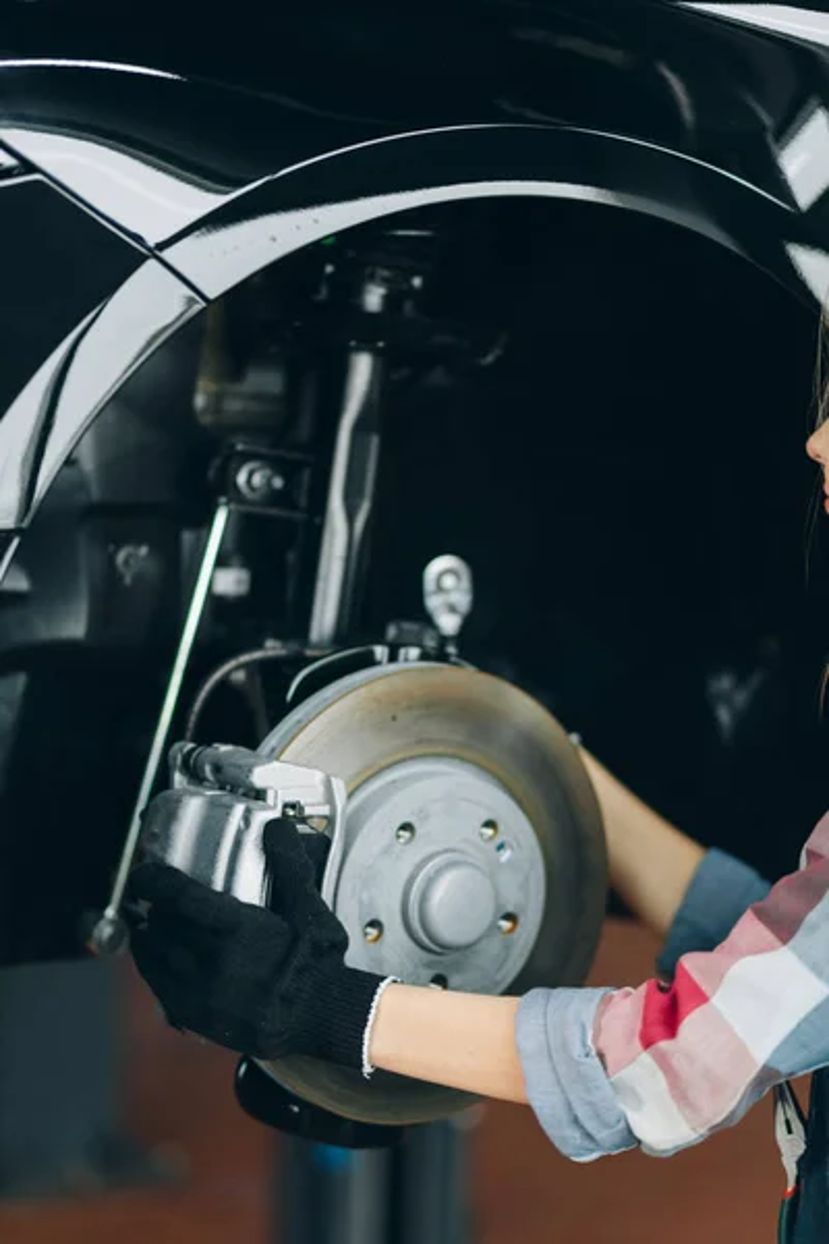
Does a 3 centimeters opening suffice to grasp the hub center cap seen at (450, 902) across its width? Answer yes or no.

no

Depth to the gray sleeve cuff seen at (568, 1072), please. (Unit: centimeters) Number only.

147.9

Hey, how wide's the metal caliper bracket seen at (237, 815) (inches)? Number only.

5.1

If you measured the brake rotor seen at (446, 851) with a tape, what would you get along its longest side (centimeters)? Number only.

30.3

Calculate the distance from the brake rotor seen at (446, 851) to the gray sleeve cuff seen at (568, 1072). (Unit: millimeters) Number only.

221

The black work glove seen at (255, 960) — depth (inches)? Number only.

59.6

